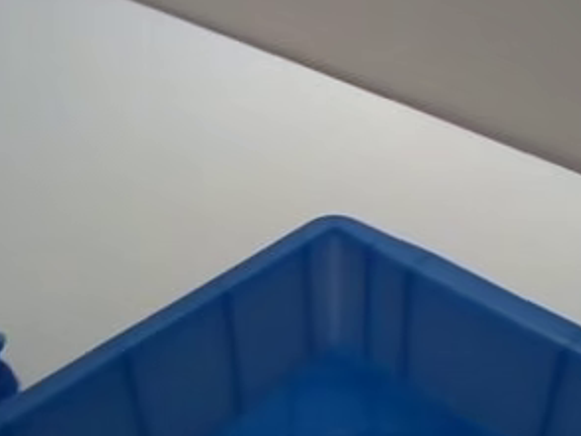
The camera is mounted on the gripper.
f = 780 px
Tell me: point (4, 32) or point (188, 119), which is nearer the camera?
1) point (188, 119)
2) point (4, 32)
1)
What is the distance between the camera and point (255, 176)?
1) 100.5 centimeters
2) 51.8 centimeters
2)
In terms of depth, which comes first from the camera: point (281, 150) or point (12, 302)?
1) point (281, 150)
2) point (12, 302)
2)
What's the camera depth reading for point (417, 133)?
1) 12.5 centimeters
2) 5.9 centimeters
3) 26.4 centimeters
4) 56.0 centimeters
4)
Quick one: depth of point (206, 221)?
1) 47.8 centimeters
2) 69.3 centimeters
1)
need distance point (206, 221) to point (188, 119)
1) 6.6 centimeters
2) 13.3 centimeters
3) 53.7 centimeters
4) 26.7 centimeters
2)
